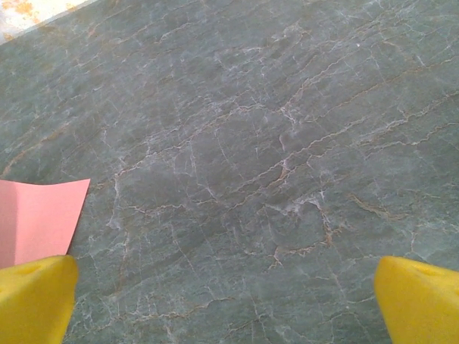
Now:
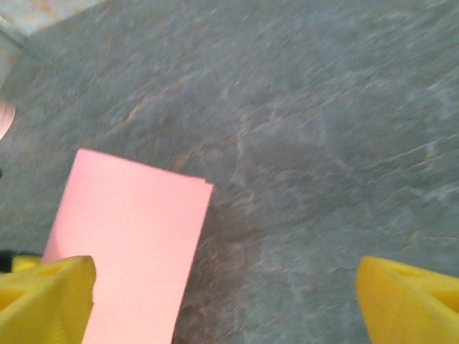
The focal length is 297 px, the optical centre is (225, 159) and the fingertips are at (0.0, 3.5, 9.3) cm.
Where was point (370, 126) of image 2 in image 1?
[234, 150]
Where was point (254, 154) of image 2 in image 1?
[130, 193]
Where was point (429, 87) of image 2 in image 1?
[279, 109]
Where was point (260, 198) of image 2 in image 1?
[136, 240]
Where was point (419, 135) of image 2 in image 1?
[275, 153]
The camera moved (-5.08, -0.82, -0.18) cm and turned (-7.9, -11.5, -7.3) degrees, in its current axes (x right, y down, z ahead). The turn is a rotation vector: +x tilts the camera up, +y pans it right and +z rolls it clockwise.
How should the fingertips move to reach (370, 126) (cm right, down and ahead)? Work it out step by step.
In image 1: (234, 150)
Lens distortion: small
With the camera's turn undone = (234, 150) rotated by (7.9, 11.5, 7.3) degrees = (299, 113)
Shift in x = 299 - 370 = -71 px
Pixels from centre = 299 - 225 = 74 px
Depth = (focal length * move right - pixels from centre * move ahead) / shift = (297 * (-5.08) - 74 * (-0.18)) / (-71) = (-1508.76 - (-13.32)) / (-71) = -1495.44 / (-71) = 21.1 cm
Right of the camera = (x - centre x) * depth / focal length = (370 - 225) * 21.1 / 297 = 10.3 cm
Down from the camera = (y - centre y) * depth / focal length = (126 - 159) * 21.1 / 297 = -2.3 cm
From the fingertips = (right, down, depth) - fingertips = (10.3, -2.3, 21.1) - (0.0, 3.5, 9.3) = (10.3, -5.8, 11.8) cm
Would the fingertips close on that exact spot? no
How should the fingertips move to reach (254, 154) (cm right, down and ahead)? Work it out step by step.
In image 1: (130, 193)
Lens distortion: small
With the camera's turn undone = (130, 193) rotated by (7.9, 11.5, 7.3) degrees = (192, 143)
Shift in x = 192 - 254 = -62 px
Pixels from centre = 192 - 225 = -33 px
Depth = (focal length * move right - pixels from centre * move ahead) / shift = (297 * (-5.08) - (-33) * (-0.18)) / (-62) = (-1508.76 - 5.94) / (-62) = -1514.7 / (-62) = 24.4 cm
Right of the camera = (x - centre x) * depth / focal length = (254 - 225) * 24.4 / 297 = 2.4 cm
Down from the camera = (y - centre y) * depth / focal length = (154 - 159) * 24.4 / 297 = -0.4 cm
From the fingertips = (right, down, depth) - fingertips = (2.4, -0.4, 24.4) - (0.0, 3.5, 9.3) = (2.4, -3.9, 15.1) cm
Would the fingertips close on that exact spot? no
